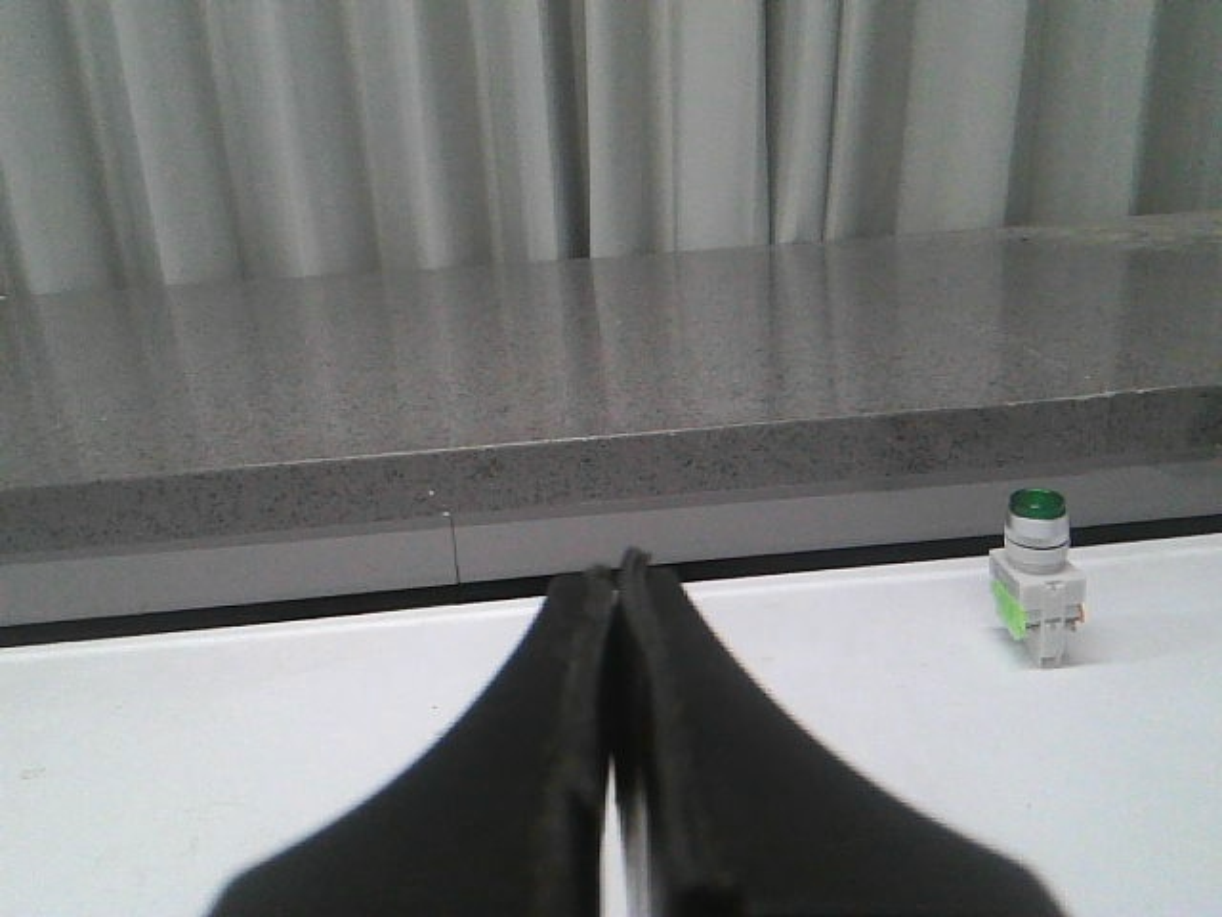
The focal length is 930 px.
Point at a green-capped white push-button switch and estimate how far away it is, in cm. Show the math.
Location: (1035, 598)
Endpoints: (1025, 487), (1050, 665)
Size in pixels = √((1050 - 1025)² + (665 - 487)²) = 180 px
Real size ≈ 8.6 cm
Depth = focal length × real size / size in pixels = 930 × 8.6 / 180 = 44.4 cm
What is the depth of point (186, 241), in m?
1.098
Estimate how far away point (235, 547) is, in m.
0.526
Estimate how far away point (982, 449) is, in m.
0.531
